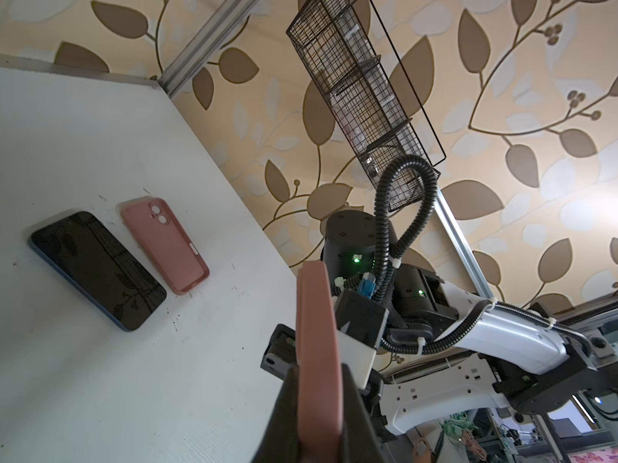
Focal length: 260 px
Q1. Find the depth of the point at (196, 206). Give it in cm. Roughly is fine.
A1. Approx. 52 cm

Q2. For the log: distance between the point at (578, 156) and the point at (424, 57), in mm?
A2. Approx. 385 mm

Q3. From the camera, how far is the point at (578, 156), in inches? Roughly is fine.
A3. Approx. 21 in

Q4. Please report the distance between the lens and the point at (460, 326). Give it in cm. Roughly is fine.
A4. Approx. 28 cm

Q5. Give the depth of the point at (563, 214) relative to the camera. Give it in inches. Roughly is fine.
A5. Approx. 22 in

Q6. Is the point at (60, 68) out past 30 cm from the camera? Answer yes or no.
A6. Yes

